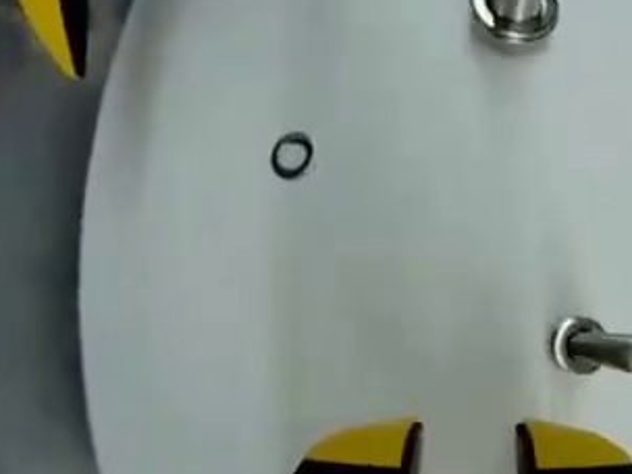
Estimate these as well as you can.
Is the point at (481,177) in front of the point at (102,235), as seen from the camera? Yes or no? -> yes
How far does the camera sit from the point at (506,125)? Reply in plain English. -> Maybe 15 centimetres.
Is it the case that the point at (524,233) is closer to the camera than the point at (183,396)? Yes or no? -> yes
please estimate depth for the point at (292,196)
Reply in plain English. -> Depth: 17 centimetres.
Camera-to-point at (406,44) range? Reply in plain English. -> Approximately 17 centimetres.
